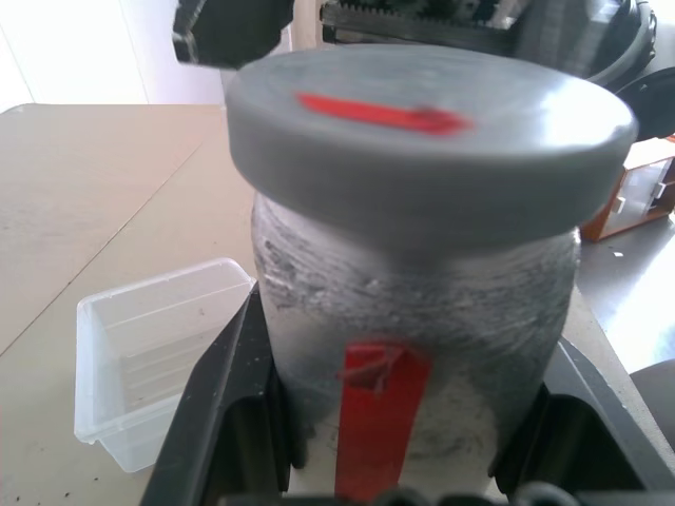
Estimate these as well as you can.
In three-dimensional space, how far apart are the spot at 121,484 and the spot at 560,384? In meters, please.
0.213
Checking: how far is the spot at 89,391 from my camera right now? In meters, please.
0.197
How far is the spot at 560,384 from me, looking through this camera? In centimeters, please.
6.4
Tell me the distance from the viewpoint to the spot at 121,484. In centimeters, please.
19.8
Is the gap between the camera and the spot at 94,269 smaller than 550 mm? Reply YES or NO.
YES.
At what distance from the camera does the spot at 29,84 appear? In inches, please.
31.1
